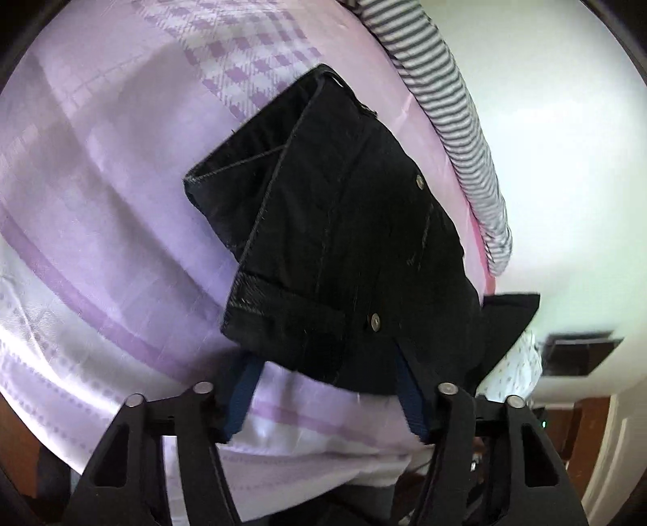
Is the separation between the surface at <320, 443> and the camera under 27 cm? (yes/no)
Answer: Yes
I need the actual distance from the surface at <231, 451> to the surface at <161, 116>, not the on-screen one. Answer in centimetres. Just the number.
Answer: 17.5
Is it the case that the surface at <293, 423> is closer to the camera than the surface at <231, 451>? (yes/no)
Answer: No
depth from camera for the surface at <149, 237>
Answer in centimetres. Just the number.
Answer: 8.7
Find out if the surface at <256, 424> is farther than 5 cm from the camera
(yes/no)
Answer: Yes
